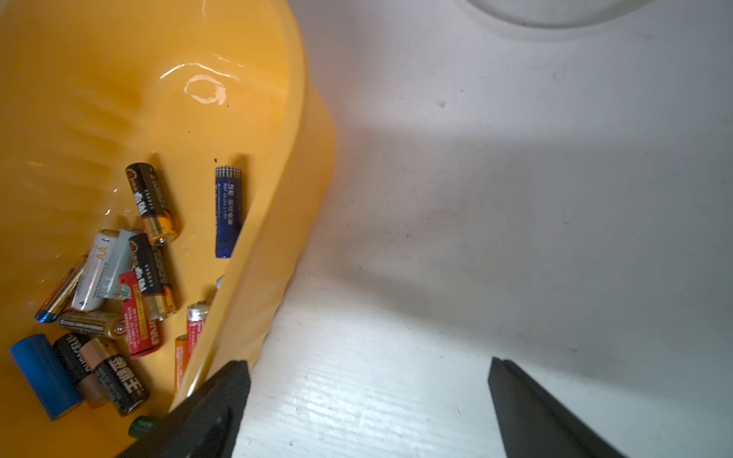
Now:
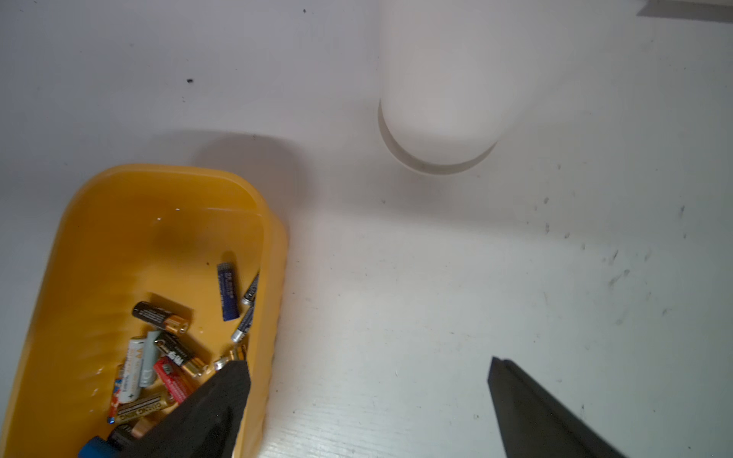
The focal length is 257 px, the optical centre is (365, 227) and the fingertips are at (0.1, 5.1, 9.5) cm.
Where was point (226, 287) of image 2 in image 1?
[223, 206]
